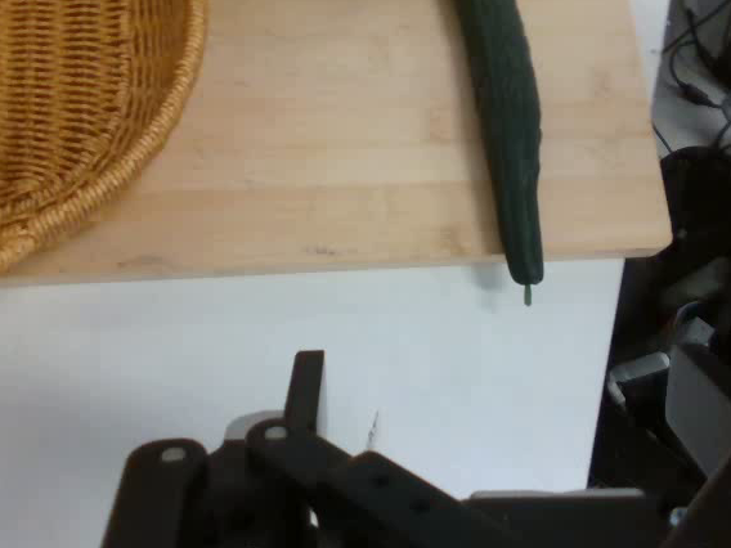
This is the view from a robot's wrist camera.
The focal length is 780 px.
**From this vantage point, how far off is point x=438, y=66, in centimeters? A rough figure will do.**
I'd estimate 47 centimeters.

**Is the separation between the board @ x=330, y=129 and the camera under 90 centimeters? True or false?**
true

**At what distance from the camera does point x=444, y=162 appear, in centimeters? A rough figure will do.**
Somewhere near 45 centimeters.

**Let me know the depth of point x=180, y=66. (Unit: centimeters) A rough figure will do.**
37 centimeters from the camera.

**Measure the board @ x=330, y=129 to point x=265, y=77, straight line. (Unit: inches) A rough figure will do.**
The distance is about 2 inches.

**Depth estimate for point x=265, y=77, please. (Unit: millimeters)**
It's roughly 455 millimeters from the lens.

